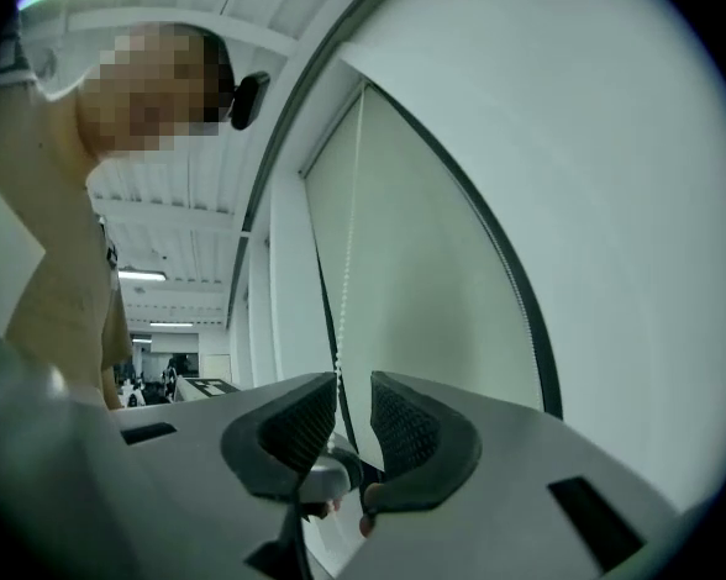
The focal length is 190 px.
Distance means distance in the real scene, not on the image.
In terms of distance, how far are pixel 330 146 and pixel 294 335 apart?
1071 millimetres

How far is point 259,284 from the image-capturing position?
1615 mm

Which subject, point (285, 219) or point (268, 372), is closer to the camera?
point (285, 219)

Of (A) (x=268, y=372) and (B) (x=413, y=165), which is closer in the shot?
(B) (x=413, y=165)

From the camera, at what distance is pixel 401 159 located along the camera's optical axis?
1.781 ft

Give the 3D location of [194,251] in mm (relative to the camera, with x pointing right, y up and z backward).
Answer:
(-2267, 508, -1924)

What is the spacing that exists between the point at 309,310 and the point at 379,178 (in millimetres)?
630

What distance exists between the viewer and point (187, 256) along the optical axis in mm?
1962

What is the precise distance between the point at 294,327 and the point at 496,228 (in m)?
0.772

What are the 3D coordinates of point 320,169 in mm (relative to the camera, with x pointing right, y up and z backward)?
(-250, 730, -984)

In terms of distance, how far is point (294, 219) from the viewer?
3.214ft

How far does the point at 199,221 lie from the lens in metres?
1.435

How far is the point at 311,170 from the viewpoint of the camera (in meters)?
1.084

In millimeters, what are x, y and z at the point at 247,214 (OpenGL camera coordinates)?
(-1201, 792, -1650)

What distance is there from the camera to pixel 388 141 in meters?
0.590

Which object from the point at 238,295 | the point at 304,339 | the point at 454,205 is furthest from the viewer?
the point at 238,295

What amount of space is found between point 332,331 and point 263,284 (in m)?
1.143

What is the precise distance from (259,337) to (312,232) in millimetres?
1055

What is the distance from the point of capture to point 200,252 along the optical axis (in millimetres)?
2000

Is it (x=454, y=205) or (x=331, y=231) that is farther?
(x=331, y=231)

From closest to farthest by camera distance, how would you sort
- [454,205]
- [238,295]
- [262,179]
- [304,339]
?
1. [454,205]
2. [304,339]
3. [262,179]
4. [238,295]

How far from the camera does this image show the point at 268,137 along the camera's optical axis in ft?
3.070

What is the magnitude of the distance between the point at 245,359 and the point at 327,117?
3276 millimetres
